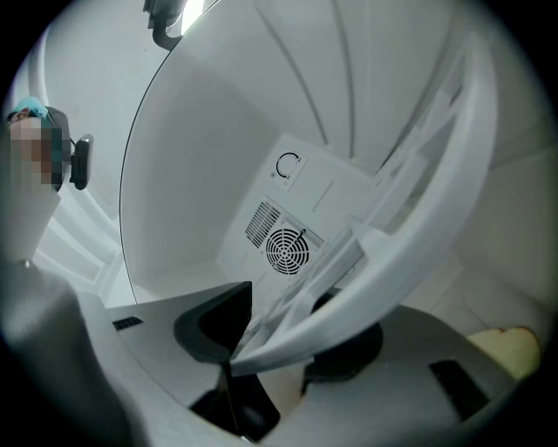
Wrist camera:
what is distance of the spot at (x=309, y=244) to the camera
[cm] Somewhere near 19.7 cm.
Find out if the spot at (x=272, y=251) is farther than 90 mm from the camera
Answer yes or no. yes
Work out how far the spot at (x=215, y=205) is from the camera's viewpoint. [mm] 222 mm.
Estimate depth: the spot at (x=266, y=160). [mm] The depth is 229 mm.
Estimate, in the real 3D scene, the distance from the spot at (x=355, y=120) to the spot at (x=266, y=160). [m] It comes to 0.173 m.
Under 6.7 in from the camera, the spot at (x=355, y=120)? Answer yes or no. yes
